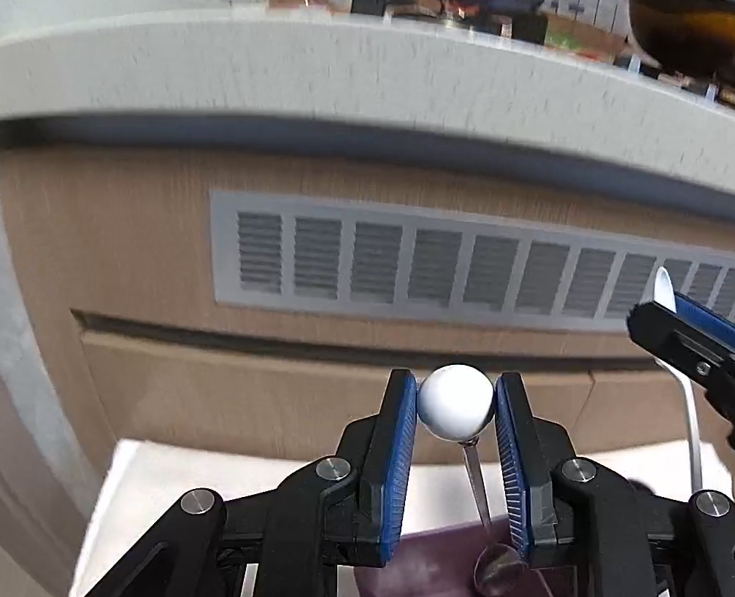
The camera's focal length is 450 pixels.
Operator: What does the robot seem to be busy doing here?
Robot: Handling a small white object
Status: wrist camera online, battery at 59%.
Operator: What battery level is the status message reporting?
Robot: The battery is at 59%.
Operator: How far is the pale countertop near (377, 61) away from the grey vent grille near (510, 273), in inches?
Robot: 6.4
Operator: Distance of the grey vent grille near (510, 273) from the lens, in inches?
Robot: 11.3
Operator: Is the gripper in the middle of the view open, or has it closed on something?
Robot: It is closed on a rounded white object.
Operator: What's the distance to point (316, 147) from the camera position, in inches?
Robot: 9.8
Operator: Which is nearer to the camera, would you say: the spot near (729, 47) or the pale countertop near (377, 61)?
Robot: pale countertop
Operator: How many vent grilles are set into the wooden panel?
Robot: There is one vent grille.
